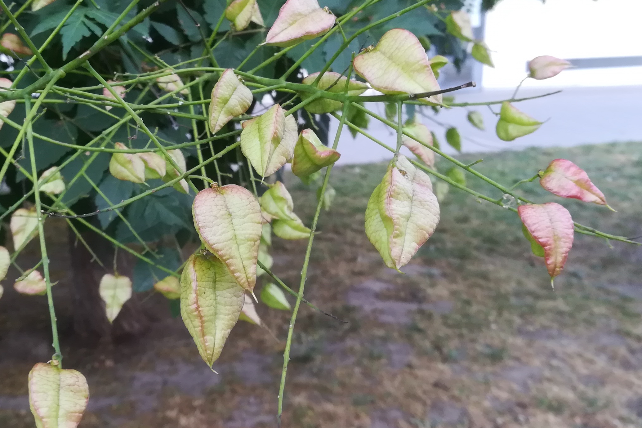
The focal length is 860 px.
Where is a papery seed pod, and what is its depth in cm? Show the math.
Location: (209, 303)
Edge pixels: (205, 251), (213, 364)
Size in pixels = √((213 − 205)² + (364 − 251)²) = 113 px
Actual size ≈ 4.7 cm
Depth = focal length × actual size / size in pixels = 860 × 4.7 / 113 = 35.8 cm
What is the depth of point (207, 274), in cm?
36.0
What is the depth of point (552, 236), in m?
0.367
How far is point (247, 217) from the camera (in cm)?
34.5
